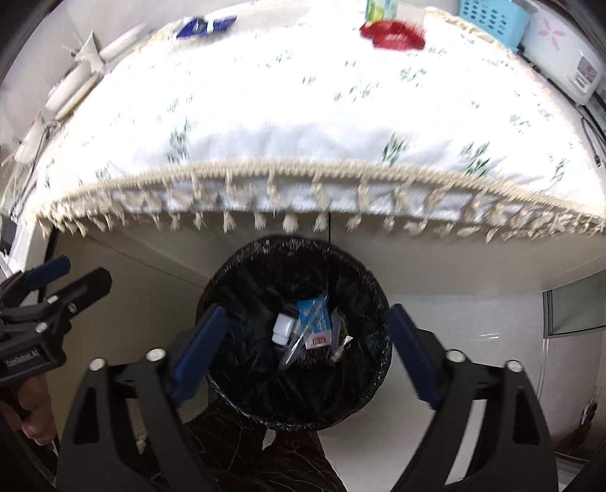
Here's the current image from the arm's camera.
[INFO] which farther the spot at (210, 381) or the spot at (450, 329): The spot at (450, 329).
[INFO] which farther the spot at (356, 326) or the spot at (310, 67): The spot at (356, 326).
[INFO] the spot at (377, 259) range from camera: 397 millimeters.
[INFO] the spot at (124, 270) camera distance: 396 millimeters.
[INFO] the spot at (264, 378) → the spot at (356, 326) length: 196 millimeters.
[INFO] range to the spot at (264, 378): 376 millimeters.
